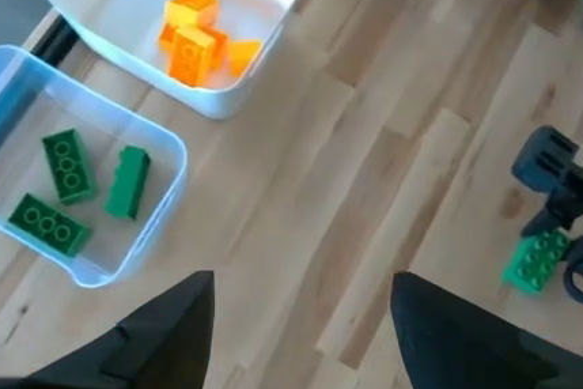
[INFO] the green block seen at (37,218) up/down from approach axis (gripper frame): 7.9 cm down
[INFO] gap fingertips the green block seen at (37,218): 36.0 cm
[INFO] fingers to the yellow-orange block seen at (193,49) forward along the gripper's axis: 32.8 cm
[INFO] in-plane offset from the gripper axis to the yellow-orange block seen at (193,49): 8.1 cm to the left, 6.3 cm up
